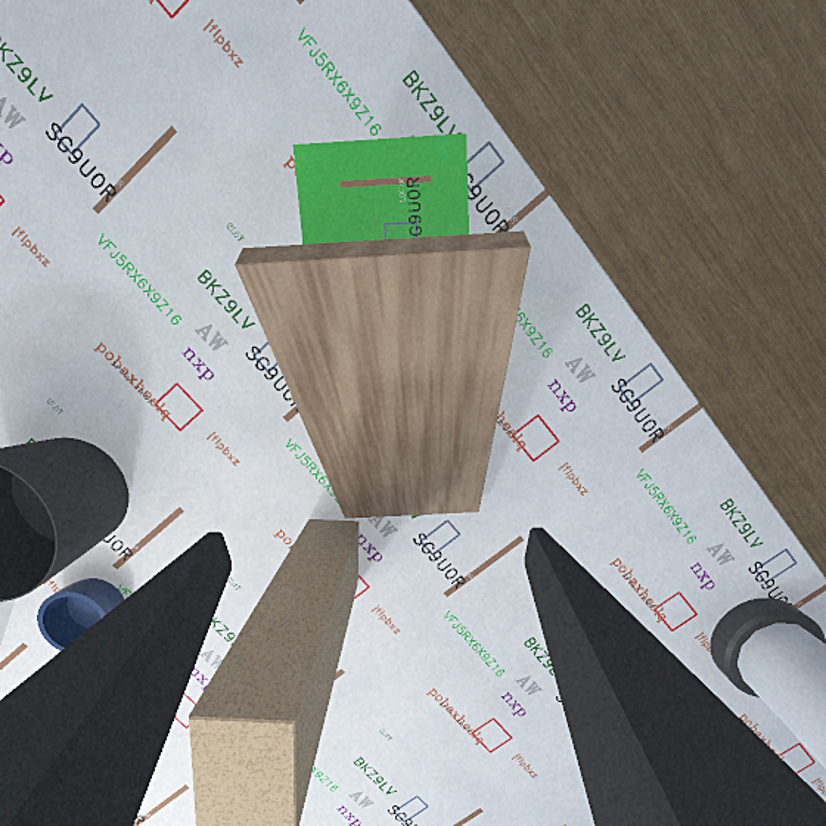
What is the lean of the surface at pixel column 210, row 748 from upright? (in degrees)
Roughly 90°
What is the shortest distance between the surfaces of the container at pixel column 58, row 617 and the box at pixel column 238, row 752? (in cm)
Roughly 17.1 cm
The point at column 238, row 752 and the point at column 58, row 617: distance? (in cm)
Roughly 31.1 cm
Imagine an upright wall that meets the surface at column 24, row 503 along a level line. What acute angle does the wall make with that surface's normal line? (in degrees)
Roughly 2°
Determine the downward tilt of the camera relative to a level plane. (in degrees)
Roughly 80°
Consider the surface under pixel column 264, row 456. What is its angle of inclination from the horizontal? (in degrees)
Roughly 0°
